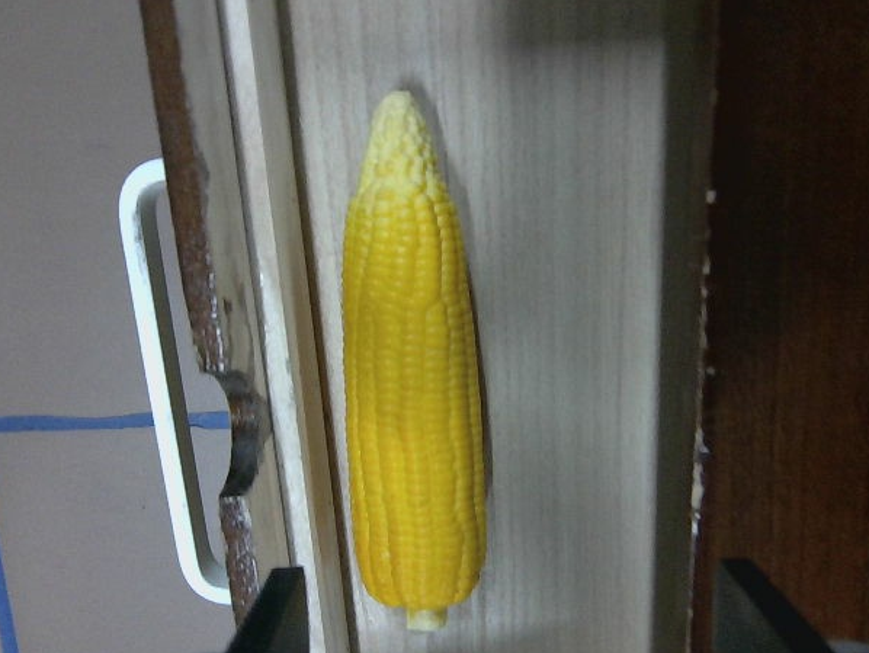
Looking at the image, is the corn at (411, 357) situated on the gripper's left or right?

left

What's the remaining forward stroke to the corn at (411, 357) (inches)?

roughly 2.1 inches

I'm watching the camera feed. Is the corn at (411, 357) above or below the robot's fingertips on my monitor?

above

